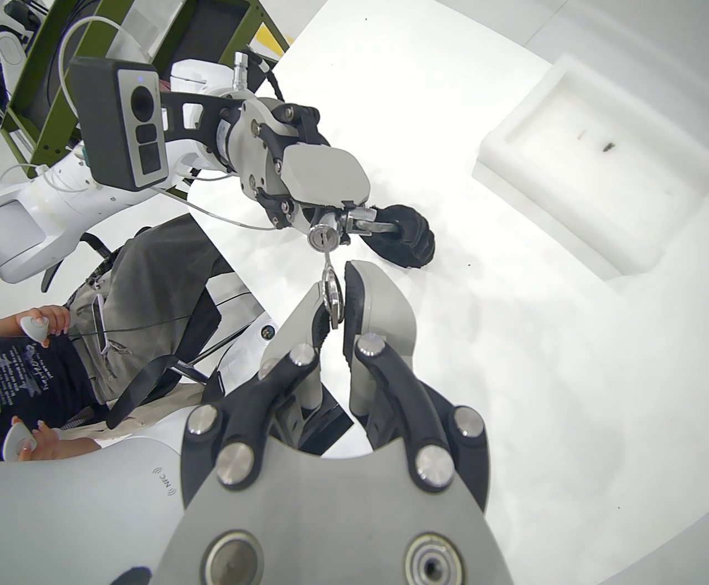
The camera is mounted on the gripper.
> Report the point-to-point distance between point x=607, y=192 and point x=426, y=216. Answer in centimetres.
23.7 centimeters
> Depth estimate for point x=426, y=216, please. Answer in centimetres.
41.0 centimeters
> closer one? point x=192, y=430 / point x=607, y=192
point x=192, y=430
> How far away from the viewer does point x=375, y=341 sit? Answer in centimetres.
8.6 centimeters
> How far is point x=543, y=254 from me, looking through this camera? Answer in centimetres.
35.3 centimeters
